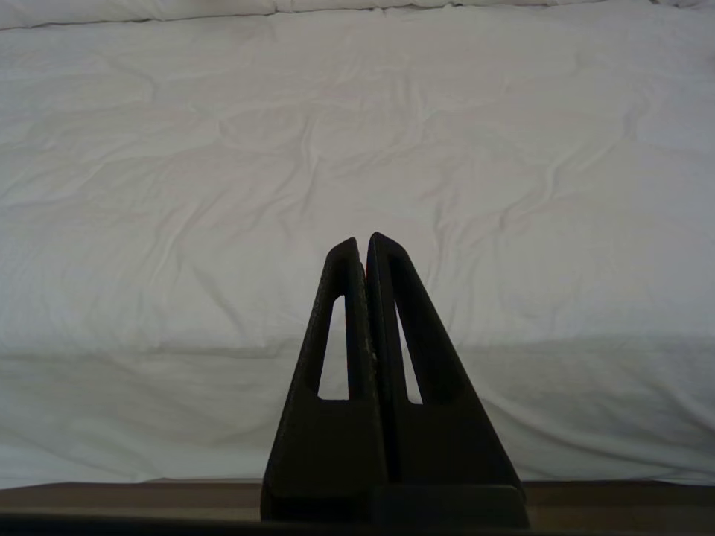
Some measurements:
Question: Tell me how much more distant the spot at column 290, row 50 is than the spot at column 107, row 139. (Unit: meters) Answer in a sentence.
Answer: The additional distance from the camera to the spot at column 290, row 50, beyond the spot at column 107, row 139, is 0.265 m.

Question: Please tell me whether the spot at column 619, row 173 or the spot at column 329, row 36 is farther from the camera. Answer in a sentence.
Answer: Of the spot at column 619, row 173 and the spot at column 329, row 36, the one sitting further away is the spot at column 329, row 36.

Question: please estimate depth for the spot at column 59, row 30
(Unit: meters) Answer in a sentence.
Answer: Along the camera's viewing axis, the spot at column 59, row 30 is 1.002 m out.

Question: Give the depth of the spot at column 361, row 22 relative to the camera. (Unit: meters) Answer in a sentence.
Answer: The camera's distance to the spot at column 361, row 22 comes out to 1.057 m.

